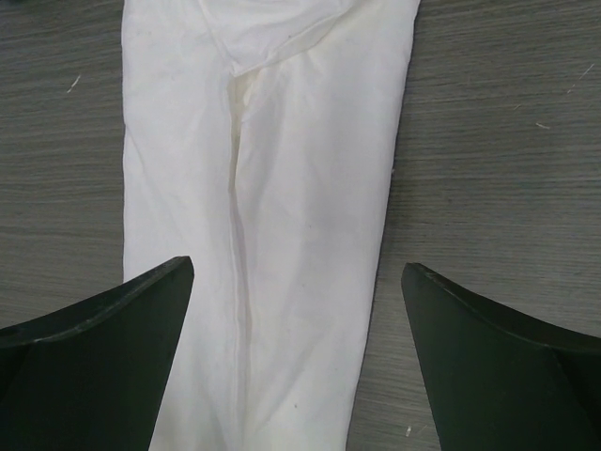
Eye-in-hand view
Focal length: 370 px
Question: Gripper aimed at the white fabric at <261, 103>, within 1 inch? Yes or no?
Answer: no

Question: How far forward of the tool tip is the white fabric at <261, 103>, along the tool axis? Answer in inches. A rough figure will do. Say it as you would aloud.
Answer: six inches

